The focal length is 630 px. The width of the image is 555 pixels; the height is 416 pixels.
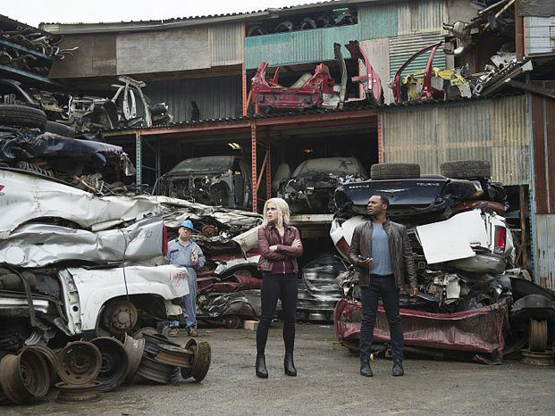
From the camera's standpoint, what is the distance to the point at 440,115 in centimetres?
1455

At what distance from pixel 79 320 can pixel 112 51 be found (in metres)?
16.4

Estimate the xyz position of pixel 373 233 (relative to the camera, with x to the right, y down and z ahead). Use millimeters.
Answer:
(997, 265, 6550)

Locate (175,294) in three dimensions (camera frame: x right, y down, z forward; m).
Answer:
(-1.13, 0.96, 6.98)

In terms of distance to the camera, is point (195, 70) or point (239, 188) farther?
point (195, 70)

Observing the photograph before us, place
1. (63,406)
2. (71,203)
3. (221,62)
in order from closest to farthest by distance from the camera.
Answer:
1. (63,406)
2. (71,203)
3. (221,62)

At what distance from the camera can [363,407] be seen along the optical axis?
480 centimetres

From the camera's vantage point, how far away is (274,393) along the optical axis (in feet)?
17.6

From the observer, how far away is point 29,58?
65.1 ft

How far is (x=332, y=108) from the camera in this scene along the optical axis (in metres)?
15.7

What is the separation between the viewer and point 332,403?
16.1 ft

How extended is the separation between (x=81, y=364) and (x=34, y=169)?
221 cm

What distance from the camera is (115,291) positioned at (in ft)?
20.5

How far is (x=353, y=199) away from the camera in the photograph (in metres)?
7.86

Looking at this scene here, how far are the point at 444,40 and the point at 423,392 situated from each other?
570 inches

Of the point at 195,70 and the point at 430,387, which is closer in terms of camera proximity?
the point at 430,387

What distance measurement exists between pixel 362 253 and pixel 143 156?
14595 mm

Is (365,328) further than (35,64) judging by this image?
No

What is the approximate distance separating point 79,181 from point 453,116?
32.7 feet

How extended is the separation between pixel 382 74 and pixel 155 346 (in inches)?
565

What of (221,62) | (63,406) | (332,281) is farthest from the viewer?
(221,62)

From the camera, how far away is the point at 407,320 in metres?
7.28

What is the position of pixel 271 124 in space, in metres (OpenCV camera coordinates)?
(-0.16, -2.14, 16.10)
